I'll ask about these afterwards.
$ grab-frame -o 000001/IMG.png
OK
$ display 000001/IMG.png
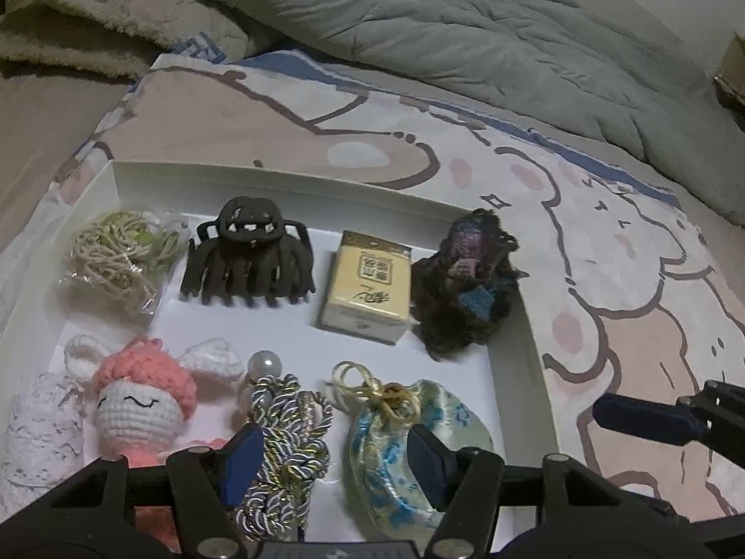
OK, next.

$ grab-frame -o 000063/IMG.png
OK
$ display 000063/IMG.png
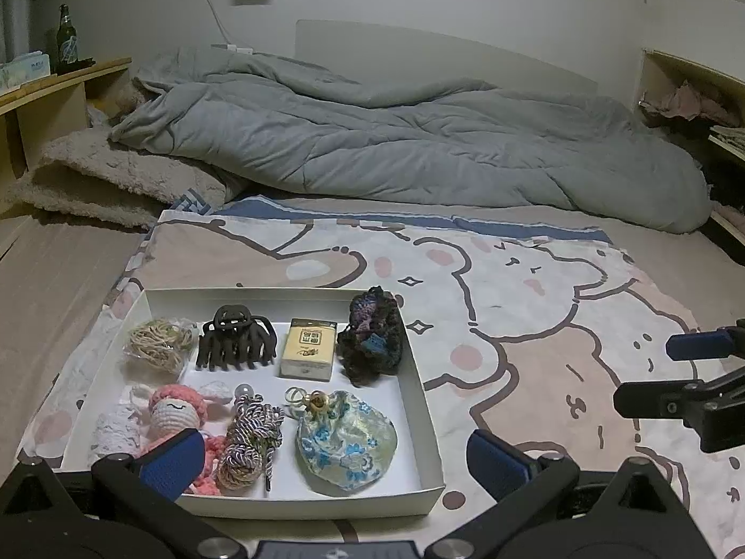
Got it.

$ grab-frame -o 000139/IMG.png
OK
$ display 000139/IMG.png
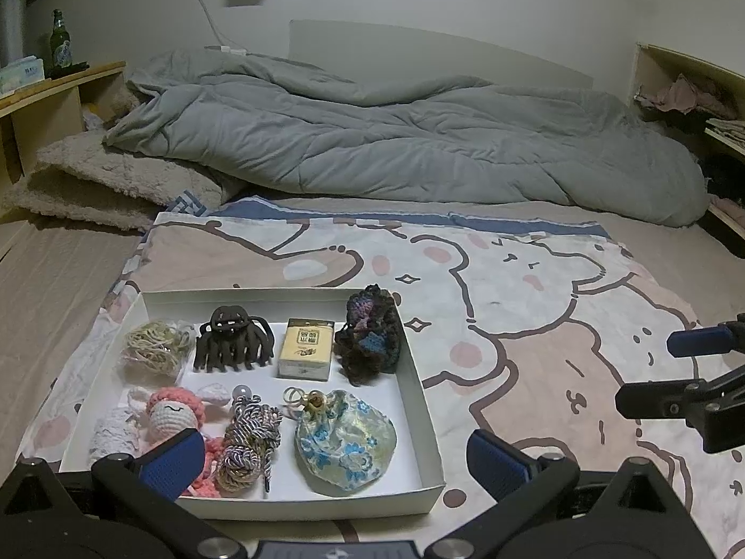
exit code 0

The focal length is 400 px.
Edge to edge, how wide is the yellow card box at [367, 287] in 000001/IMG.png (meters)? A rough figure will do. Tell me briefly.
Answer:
Just about 0.05 meters.
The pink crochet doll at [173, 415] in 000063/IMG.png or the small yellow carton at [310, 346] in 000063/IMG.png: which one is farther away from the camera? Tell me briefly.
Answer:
My answer is the small yellow carton.
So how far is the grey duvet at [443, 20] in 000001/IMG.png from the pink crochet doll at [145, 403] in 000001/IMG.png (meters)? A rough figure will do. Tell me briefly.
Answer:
About 0.74 meters.
